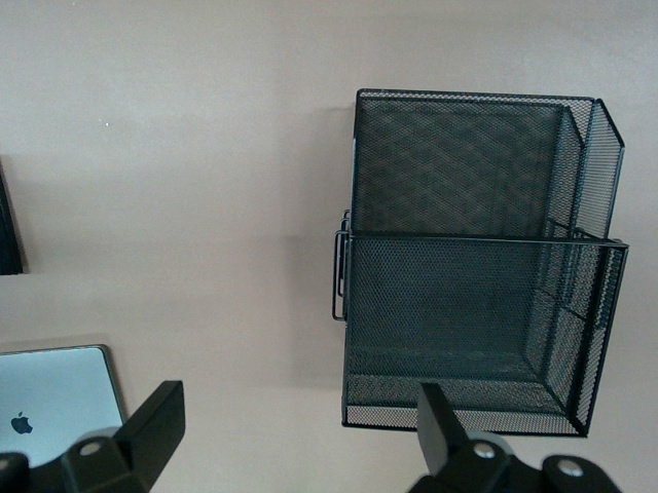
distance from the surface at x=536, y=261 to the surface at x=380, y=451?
34.9 centimeters

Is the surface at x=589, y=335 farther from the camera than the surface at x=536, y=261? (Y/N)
N

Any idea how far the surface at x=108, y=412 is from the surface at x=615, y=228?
It comes to 73.3 centimeters.

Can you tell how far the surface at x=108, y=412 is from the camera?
Depth: 57.4 centimeters.

